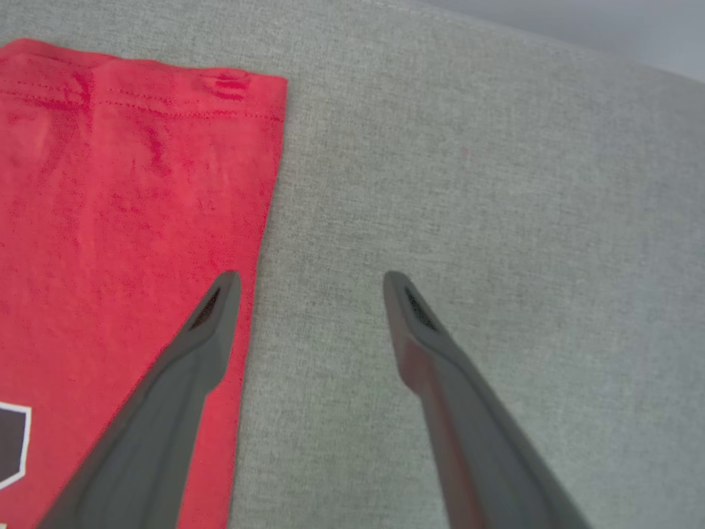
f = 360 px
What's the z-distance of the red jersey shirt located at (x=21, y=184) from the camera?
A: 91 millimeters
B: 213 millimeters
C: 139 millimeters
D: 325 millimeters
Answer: C
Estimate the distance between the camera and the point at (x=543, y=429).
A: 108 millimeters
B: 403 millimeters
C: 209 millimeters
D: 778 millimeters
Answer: C
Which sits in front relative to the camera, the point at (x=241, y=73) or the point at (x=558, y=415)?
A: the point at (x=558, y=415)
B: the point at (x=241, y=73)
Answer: B
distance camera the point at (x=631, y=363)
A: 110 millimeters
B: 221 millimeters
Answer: B
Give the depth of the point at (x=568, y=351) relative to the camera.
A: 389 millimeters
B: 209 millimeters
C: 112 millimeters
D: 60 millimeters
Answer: B
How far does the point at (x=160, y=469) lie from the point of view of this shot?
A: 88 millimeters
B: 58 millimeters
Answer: B
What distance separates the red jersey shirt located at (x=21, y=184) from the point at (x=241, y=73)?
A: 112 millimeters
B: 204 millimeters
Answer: A
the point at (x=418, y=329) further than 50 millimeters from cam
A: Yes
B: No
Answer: A
